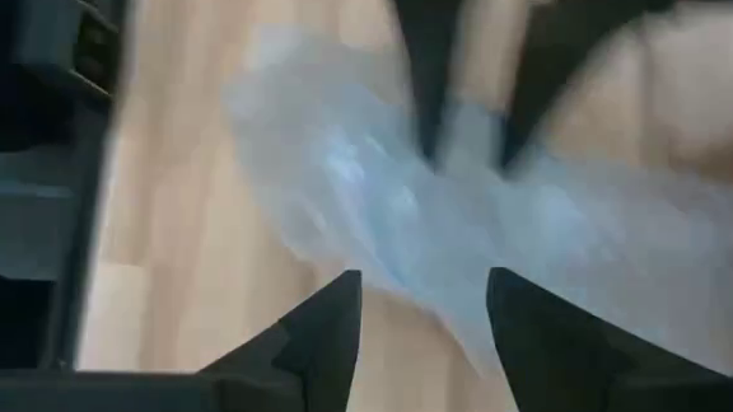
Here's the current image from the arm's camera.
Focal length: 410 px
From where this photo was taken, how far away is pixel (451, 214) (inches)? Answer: 10.8 in
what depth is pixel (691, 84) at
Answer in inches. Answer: 11.7 in
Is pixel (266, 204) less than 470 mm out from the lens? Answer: yes
